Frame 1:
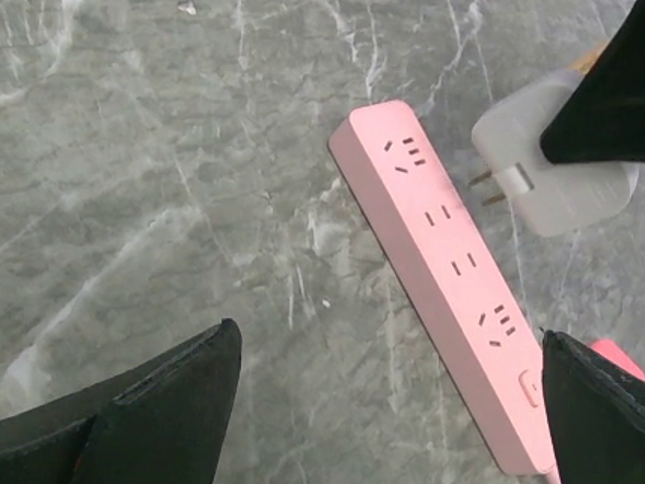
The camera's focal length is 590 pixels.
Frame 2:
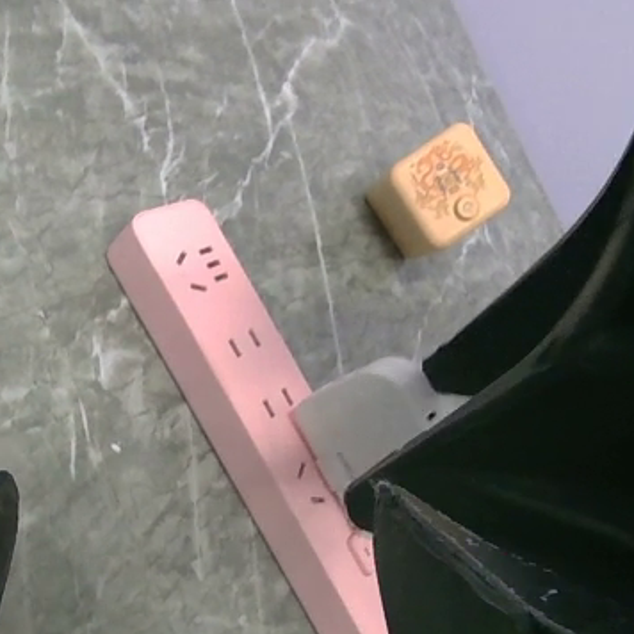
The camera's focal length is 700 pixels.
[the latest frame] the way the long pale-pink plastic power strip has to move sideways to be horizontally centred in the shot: right.
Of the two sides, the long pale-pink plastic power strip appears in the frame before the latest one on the right.
